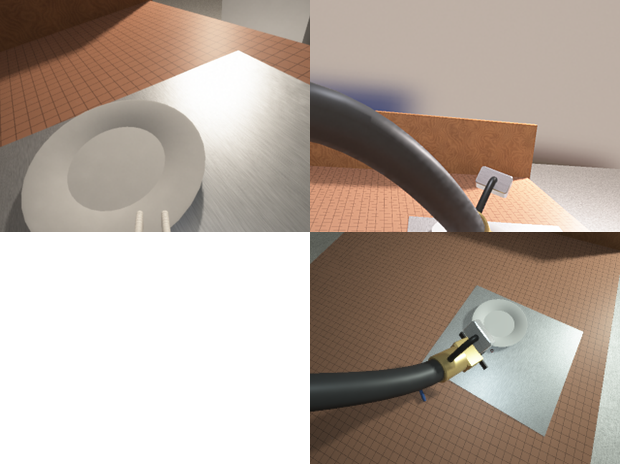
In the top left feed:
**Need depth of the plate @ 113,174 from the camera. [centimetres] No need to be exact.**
22 centimetres

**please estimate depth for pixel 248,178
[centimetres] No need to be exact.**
20 centimetres

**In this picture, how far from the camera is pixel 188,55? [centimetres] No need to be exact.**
40 centimetres

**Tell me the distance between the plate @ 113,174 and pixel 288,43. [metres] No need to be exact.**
0.35 metres

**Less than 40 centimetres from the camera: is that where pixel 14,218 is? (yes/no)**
yes

